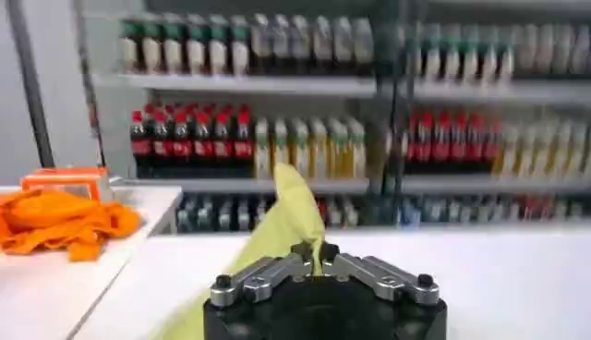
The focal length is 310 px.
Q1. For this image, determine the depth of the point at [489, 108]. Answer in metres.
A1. Close to 1.481 metres.

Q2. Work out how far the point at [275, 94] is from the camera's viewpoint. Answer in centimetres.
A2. The point at [275, 94] sits about 133.5 centimetres away.

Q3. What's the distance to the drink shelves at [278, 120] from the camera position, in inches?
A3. 48.6 inches.

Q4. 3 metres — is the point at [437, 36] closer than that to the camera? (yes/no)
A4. yes

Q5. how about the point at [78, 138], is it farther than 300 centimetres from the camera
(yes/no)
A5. no

